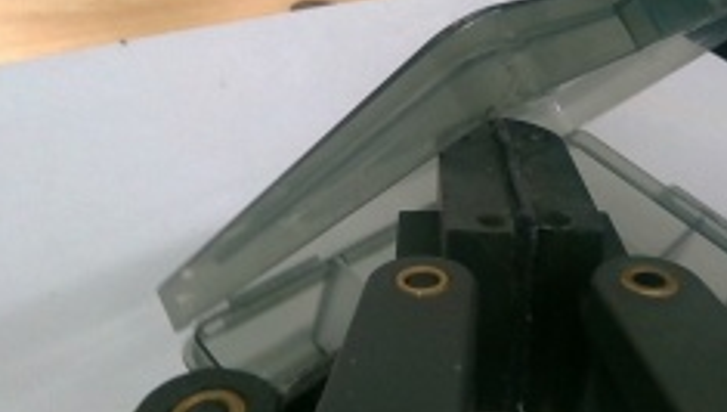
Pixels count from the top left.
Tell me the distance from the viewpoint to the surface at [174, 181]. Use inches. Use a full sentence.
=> Looking through the camera, the surface at [174, 181] is about 11.0 inches away.
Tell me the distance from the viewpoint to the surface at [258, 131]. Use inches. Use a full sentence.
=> Looking through the camera, the surface at [258, 131] is about 12.3 inches away.
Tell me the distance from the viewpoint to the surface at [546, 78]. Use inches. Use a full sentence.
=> Looking through the camera, the surface at [546, 78] is about 3.8 inches away.
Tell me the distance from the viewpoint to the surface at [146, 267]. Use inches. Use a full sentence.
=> Looking through the camera, the surface at [146, 267] is about 9.6 inches away.
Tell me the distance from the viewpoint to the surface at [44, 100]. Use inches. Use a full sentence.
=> Looking through the camera, the surface at [44, 100] is about 11.7 inches away.
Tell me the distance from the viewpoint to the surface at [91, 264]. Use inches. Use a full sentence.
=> Looking through the camera, the surface at [91, 264] is about 9.4 inches away.
